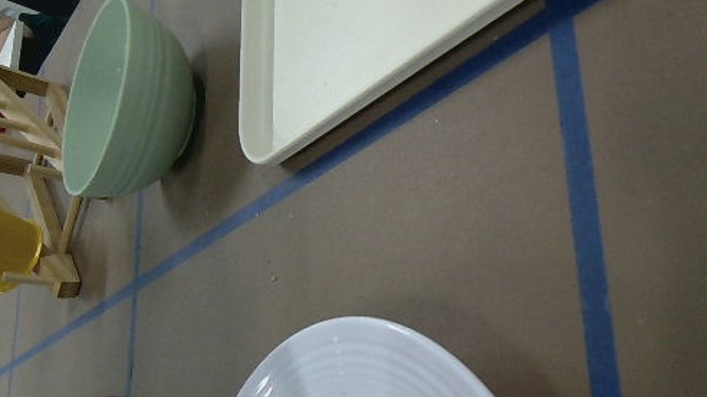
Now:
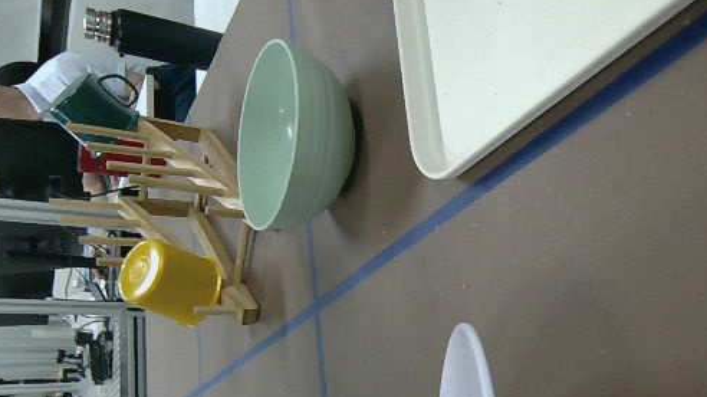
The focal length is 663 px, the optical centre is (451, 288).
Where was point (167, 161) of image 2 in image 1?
[0, 112]
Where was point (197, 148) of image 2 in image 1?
[43, 104]
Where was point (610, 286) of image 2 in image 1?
[399, 291]
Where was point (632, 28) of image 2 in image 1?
[442, 34]
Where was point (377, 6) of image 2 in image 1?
out of view
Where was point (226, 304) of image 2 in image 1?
[43, 273]
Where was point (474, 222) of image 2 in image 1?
[291, 212]
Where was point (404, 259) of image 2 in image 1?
[223, 244]
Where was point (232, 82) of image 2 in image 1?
[88, 38]
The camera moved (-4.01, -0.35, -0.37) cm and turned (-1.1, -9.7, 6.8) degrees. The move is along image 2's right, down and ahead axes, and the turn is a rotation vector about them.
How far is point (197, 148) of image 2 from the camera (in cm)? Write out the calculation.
Match in image 1: (43, 104)
Lens distortion: small
Corrected for the turn = (43, 104) rotated by (1.1, 9.7, -6.8) degrees = (165, 146)
Shift in x = 165 − 197 = -32 px
Pixels from centre = 165 − 451 = -286 px
Depth = (focal length × move right − pixels from centre × move ahead) ÷ shift = (663 × (-4.01) − (-286) × (-0.37)) ÷ (-32) = (-2658.63 − 105.82) ÷ (-32) = -2764.45 ÷ (-32) = 86.4 cm
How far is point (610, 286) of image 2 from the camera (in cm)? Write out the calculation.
Match in image 1: (399, 291)
Lens distortion: small
Corrected for the turn = (399, 291) rotated by (1.1, 9.7, -6.8) degrees = (511, 278)
Shift in x = 511 − 610 = -99 px
Pixels from centre = 511 − 451 = 60 px
Depth = (focal length × move right − pixels from centre × move ahead) ÷ shift = (663 × (-4.01) − 60 × (-0.37)) ÷ (-99) = (-2658.63 − (-22.2)) ÷ (-99) = -2636.43 ÷ (-99) = 26.6 cm
